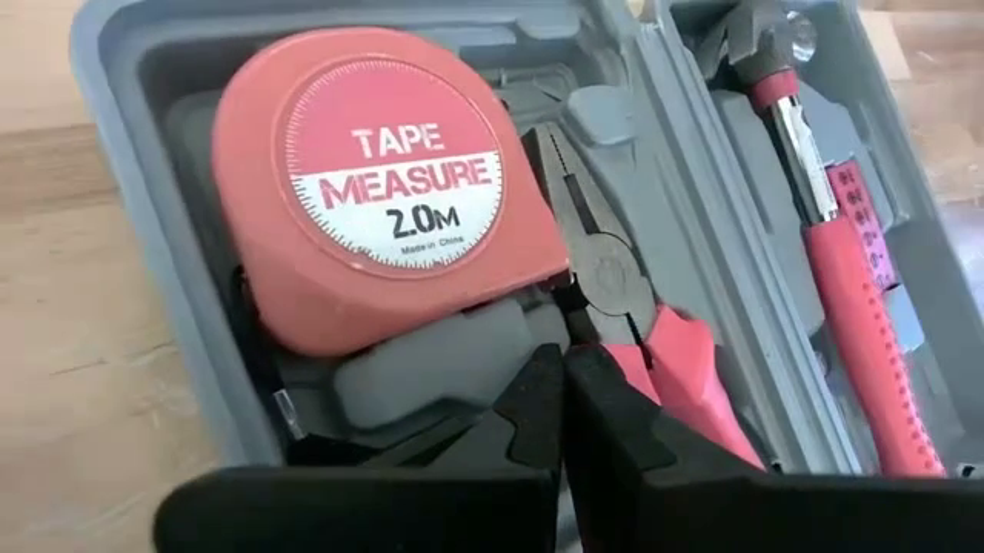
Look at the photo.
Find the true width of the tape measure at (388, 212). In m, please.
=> 0.053 m
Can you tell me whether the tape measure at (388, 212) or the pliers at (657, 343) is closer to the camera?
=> The tape measure
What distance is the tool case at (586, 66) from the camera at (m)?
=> 0.126 m
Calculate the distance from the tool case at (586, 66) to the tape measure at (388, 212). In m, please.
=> 0.075 m
